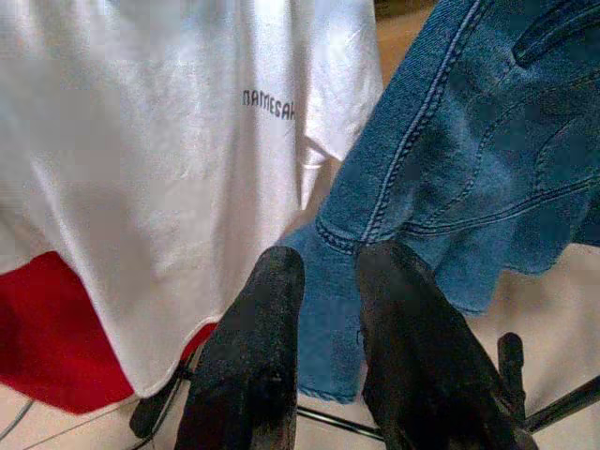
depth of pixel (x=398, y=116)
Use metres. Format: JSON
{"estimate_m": 0.127}
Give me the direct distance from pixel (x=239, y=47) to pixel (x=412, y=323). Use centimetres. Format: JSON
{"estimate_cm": 35.5}
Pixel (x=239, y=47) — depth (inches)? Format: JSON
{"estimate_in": 14.2}
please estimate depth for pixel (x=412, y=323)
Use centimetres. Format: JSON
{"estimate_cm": 6.7}
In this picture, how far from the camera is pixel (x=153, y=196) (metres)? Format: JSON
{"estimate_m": 0.388}
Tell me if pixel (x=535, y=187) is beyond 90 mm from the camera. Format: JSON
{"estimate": true}
